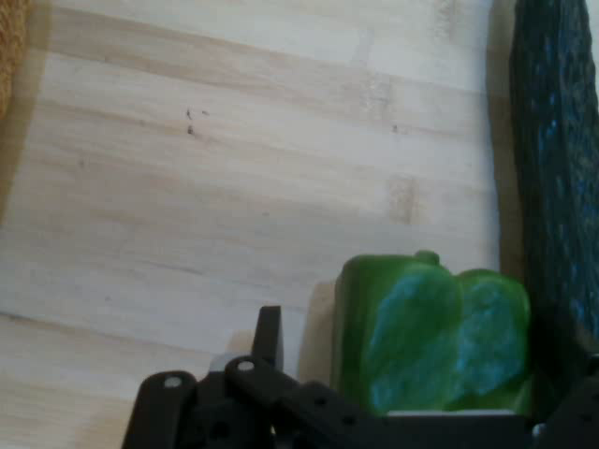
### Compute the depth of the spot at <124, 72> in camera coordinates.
roughly 265 mm

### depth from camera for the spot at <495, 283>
roughly 188 mm

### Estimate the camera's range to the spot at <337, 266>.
roughly 244 mm

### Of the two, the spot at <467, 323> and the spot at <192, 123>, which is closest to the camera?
the spot at <467, 323>

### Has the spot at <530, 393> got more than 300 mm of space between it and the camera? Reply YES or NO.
NO

